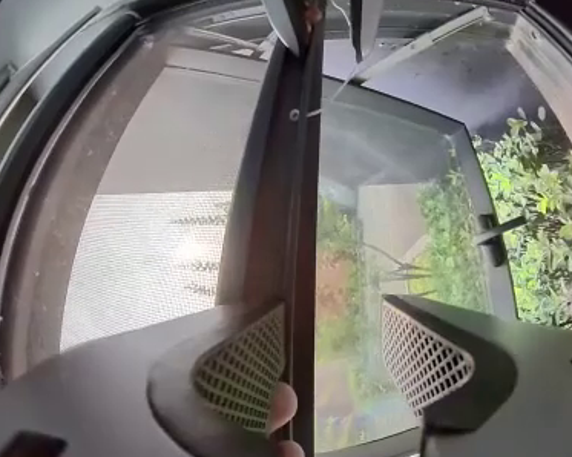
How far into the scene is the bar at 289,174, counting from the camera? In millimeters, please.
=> 133 millimeters
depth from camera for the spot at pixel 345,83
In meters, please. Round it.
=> 0.42 meters
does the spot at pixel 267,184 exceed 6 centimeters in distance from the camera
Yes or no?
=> Yes
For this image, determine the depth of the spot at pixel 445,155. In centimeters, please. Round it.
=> 48 centimeters
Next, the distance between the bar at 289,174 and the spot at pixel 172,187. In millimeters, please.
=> 277 millimeters
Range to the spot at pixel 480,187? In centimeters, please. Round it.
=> 42 centimeters
